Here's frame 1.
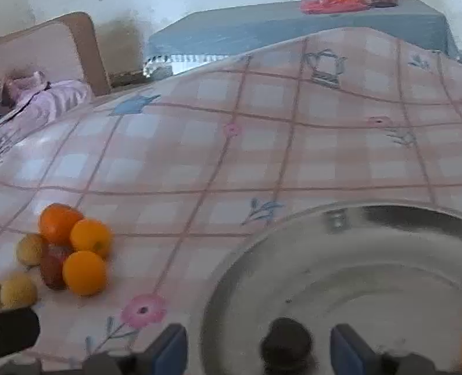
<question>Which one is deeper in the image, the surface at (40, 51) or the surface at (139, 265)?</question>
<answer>the surface at (40, 51)</answer>
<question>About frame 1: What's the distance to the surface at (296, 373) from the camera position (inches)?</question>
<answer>8.2 inches</answer>
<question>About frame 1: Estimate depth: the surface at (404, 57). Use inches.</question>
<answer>21.2 inches</answer>
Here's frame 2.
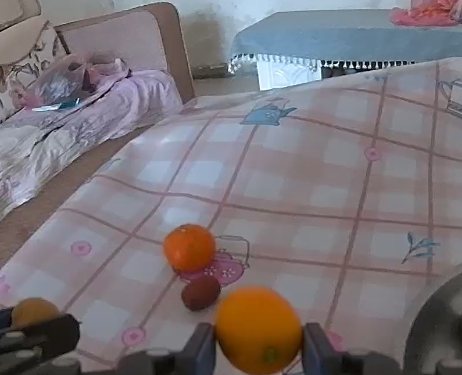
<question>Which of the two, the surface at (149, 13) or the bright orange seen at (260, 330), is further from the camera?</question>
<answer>the surface at (149, 13)</answer>
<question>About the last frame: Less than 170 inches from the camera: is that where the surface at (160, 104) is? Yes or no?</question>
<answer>yes</answer>
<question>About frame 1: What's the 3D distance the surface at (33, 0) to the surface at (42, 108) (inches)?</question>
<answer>59.5 inches</answer>
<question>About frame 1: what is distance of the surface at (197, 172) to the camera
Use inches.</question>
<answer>16.5 inches</answer>
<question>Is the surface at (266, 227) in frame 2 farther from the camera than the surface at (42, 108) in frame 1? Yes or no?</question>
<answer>no</answer>
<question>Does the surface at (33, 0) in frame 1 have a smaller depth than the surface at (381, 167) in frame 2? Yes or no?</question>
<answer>no</answer>
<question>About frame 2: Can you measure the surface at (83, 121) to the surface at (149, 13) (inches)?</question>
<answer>24.6 inches</answer>
